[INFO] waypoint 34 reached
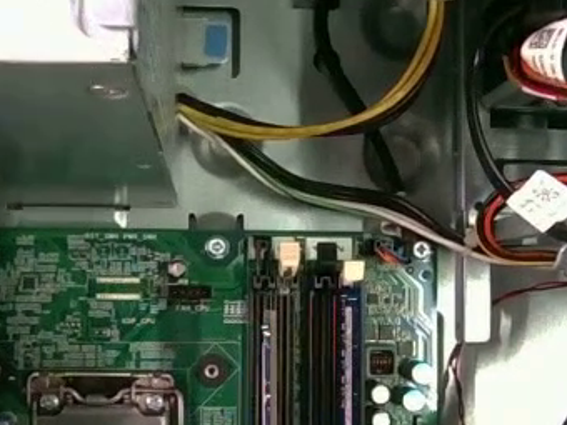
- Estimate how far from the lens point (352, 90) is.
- 25 centimetres.
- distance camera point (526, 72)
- 20 centimetres.
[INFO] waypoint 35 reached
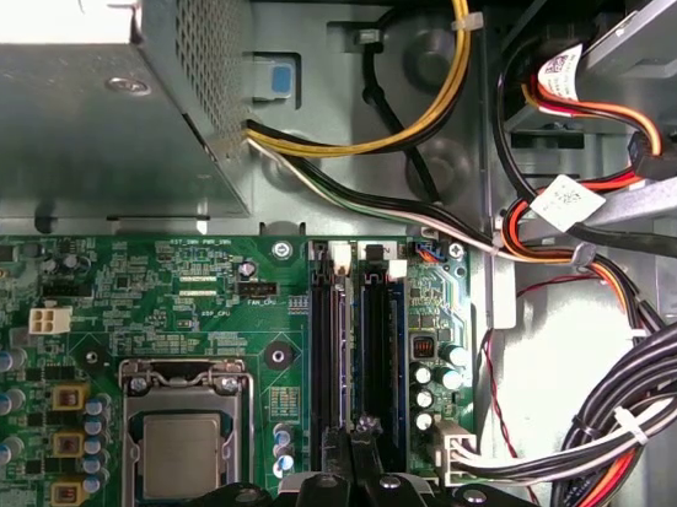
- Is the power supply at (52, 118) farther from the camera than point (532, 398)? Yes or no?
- No.
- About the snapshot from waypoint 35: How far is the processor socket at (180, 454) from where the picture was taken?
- 19 centimetres.
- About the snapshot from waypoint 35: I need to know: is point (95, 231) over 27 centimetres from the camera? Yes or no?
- No.
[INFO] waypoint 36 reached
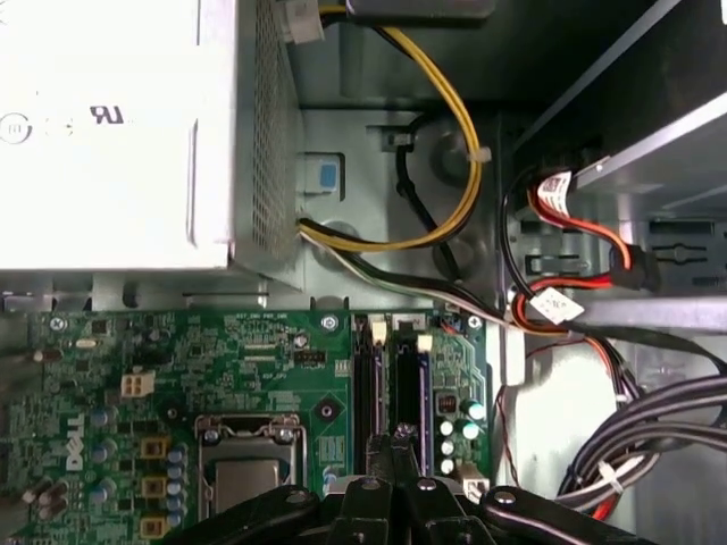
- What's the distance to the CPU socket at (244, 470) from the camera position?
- 21 centimetres.
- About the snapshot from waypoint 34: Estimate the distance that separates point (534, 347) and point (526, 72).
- 11 centimetres.
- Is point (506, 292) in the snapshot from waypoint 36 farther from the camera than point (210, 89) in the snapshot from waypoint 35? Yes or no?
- Yes.
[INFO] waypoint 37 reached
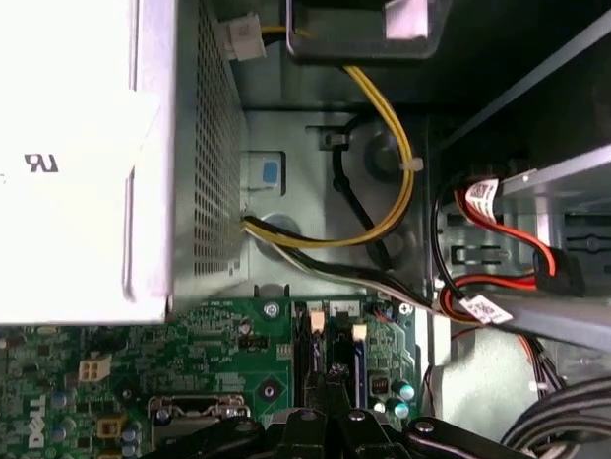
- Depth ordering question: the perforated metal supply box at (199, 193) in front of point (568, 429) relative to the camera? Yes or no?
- Yes.
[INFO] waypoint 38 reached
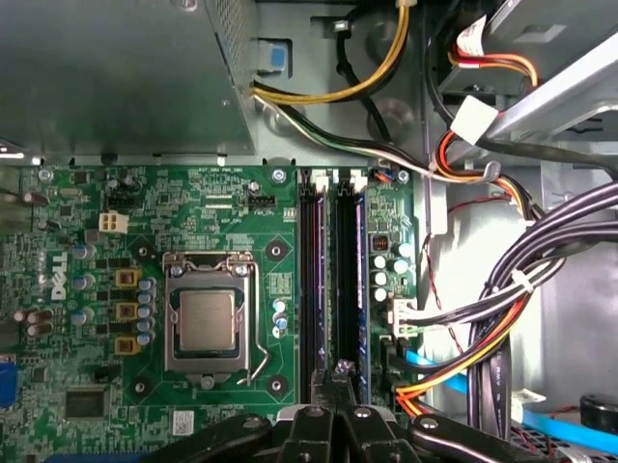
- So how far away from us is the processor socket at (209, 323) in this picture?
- 21 centimetres.
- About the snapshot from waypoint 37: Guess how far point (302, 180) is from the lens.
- 23 centimetres.
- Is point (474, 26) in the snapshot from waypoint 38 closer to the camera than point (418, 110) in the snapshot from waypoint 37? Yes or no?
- Yes.
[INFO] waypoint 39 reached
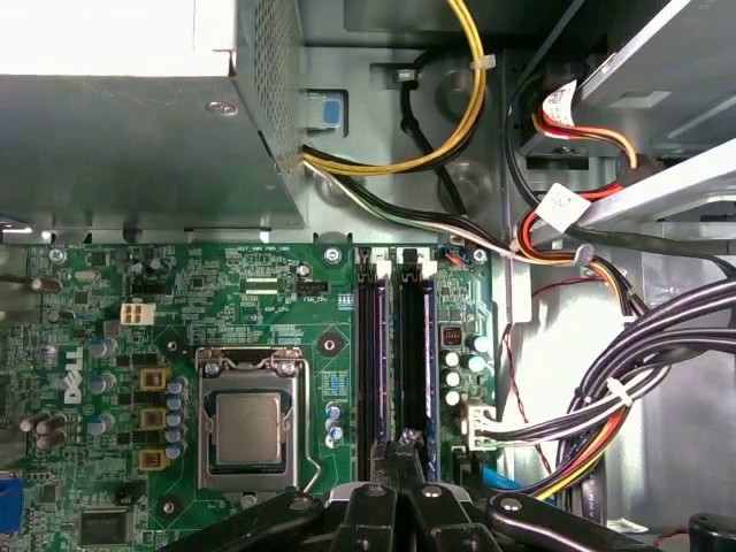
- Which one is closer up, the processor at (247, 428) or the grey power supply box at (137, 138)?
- The grey power supply box.
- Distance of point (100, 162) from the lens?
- 13 centimetres.
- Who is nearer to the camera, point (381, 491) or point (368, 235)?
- Point (381, 491).
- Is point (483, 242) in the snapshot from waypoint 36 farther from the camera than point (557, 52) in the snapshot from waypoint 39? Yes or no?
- Yes.
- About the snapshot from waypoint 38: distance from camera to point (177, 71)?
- 13 centimetres.
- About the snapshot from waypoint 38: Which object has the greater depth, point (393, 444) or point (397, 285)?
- Point (397, 285).
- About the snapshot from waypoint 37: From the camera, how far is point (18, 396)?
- 20 centimetres.
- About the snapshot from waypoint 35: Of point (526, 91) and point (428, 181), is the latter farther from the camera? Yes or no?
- Yes.
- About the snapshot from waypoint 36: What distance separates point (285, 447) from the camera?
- 22 centimetres.
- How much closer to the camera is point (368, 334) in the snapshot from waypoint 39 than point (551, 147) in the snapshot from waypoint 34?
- 4 centimetres.
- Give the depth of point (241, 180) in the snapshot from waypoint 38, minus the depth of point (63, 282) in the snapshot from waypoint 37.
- 15 centimetres.
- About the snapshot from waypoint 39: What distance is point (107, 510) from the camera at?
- 21 centimetres.
